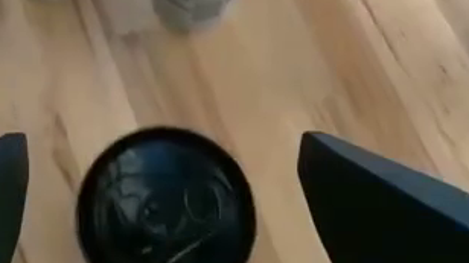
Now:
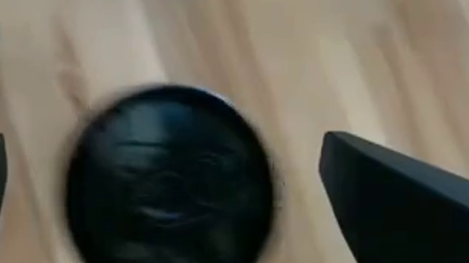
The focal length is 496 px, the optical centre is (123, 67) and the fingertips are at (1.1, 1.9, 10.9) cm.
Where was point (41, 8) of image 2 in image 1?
[33, 90]
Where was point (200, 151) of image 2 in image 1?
[190, 179]
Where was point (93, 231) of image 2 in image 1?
[103, 249]
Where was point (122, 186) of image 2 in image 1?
[126, 210]
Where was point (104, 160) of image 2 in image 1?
[110, 189]
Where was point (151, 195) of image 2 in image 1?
[151, 217]
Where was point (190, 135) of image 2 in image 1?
[181, 167]
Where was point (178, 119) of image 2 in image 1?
[172, 155]
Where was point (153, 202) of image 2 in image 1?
[152, 223]
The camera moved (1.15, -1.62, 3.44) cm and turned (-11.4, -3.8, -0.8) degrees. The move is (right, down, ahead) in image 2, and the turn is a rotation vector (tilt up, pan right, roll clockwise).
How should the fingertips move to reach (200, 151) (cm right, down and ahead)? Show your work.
Match in image 1: (190, 179)
Lens distortion: small
Corrected for the turn = (190, 179) rotated by (11.4, 3.8, 0.8) degrees = (221, 80)
Shift in y = 80 − 151 = -71 px
Pixels from centre = 80 − 67 = 13 px
Depth = (focal length × move down − pixels from centre × move ahead) ÷ shift = (496 × (-1.62) − 13 × 3.44) ÷ (-71) = (-803.52 − 44.72) ÷ (-71) = -848.24 ÷ (-71) = 11.9 cm
Right of the camera = (x − centre x) × depth ÷ focal length = (200 − 123) × 11.9 ÷ 496 = 1.8 cm
Down from the camera = (y − centre y) × depth ÷ focal length = (151 − 67) × 11.9 ÷ 496 = 2.0 cm
Offset = (right, down, depth) − fingertips = (1.8, 2.0, 11.9) − (1.1, 1.9, 10.9) = (0.7, 0.1, 1.0) cm
Is that point where the fingertips would close? maybe
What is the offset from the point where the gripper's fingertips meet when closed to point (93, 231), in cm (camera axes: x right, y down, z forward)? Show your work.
Match in image 1: (103, 249)
Lens distortion: small
Corrected for the turn = (103, 249) rotated by (11.4, 3.8, 0.8) degrees = (134, 143)
Shift in y = 143 − 231 = -88 px
Pixels from centre = 143 − 67 = 76 px
Depth = (focal length × move down − pixels from centre × move ahead) ÷ shift = (496 × (-1.62) − 76 × 3.44) ÷ (-88) = (-803.52 − 261.44) ÷ (-88) = -1064.96 ÷ (-88) = 12.1 cm
Right of the camera = (x − centre x) × depth ÷ focal length = (93 − 123) × 12.1 ÷ 496 = -0.7 cm
Down from the camera = (y − centre y) × depth ÷ focal length = (231 − 67) × 12.1 ÷ 496 = 4.0 cm
Offset = (right, down, depth) − fingertips = (-0.7, 4.0, 12.1) − (1.1, 1.9, 10.9) = (-1.8, 2.1, 1.2) cm
Is that point where the fingertips would close? no
